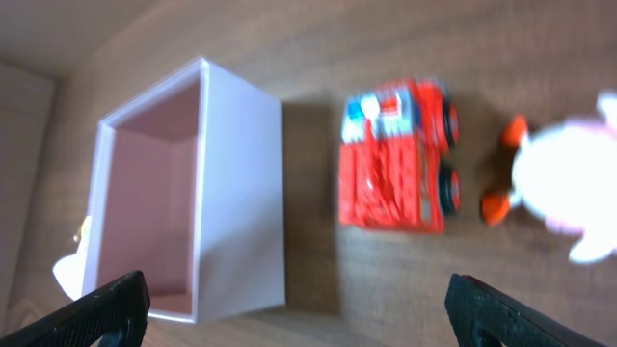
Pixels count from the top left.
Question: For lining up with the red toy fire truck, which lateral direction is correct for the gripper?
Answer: Right

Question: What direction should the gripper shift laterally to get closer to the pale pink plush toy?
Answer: Right

